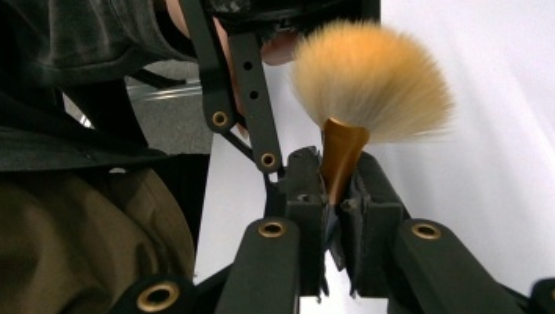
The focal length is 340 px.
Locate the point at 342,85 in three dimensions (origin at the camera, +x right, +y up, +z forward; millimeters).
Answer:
(16, 17, 82)

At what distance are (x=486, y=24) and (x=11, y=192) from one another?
0.47 metres

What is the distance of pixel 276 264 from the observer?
64 millimetres

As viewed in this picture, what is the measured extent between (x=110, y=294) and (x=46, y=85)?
207 millimetres

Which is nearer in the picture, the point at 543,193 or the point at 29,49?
the point at 543,193

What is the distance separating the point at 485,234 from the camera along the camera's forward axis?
8.44 inches

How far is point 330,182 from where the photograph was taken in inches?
3.71

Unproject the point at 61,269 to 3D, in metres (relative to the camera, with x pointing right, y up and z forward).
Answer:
(-0.187, -0.098, 0.307)

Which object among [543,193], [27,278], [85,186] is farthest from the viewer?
[85,186]

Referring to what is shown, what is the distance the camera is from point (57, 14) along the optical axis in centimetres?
26.5

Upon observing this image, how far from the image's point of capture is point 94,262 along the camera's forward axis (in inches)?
13.09

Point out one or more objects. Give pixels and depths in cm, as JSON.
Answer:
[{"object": "gold ferrule", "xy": [340, 153], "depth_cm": 8.9}, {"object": "grey sleeve", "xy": [57, 14], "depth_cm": 26.5}]

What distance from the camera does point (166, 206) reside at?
1.241 ft

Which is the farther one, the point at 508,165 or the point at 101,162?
the point at 101,162

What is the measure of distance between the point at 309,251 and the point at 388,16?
345mm

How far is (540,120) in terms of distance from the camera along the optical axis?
25.1cm

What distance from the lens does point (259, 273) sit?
62mm

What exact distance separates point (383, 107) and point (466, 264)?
0.04 metres
